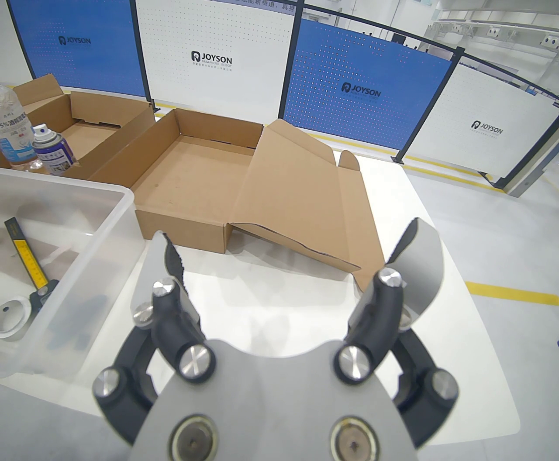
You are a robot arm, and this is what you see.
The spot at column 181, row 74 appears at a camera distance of 211.9 cm.
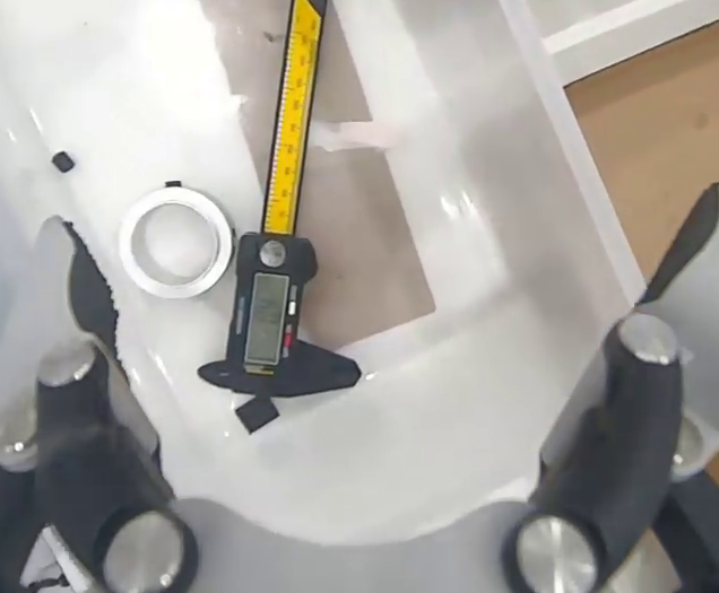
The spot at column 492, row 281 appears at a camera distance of 26.9 cm.
